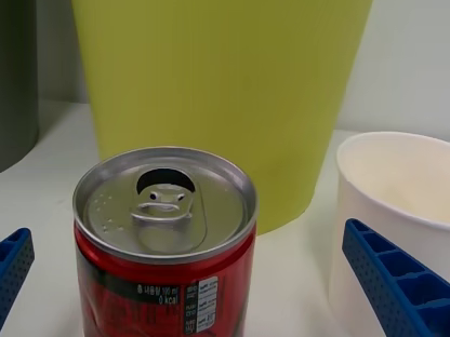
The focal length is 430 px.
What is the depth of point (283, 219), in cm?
26.6
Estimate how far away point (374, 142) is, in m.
0.205
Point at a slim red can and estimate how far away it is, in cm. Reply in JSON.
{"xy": [163, 261], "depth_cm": 9.8}
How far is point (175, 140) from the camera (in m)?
0.226
